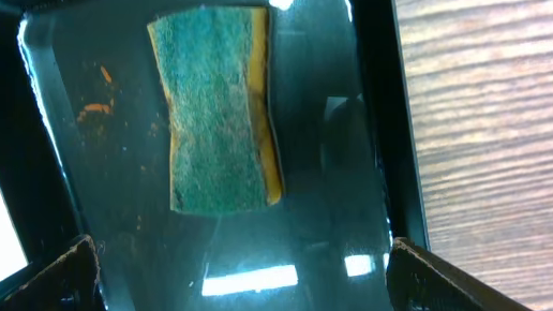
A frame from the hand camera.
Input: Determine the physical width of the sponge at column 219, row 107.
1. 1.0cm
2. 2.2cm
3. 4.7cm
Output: 3.
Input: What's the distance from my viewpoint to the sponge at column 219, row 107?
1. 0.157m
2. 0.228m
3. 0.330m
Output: 1.
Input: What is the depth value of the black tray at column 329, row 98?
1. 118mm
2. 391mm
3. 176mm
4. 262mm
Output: 3.
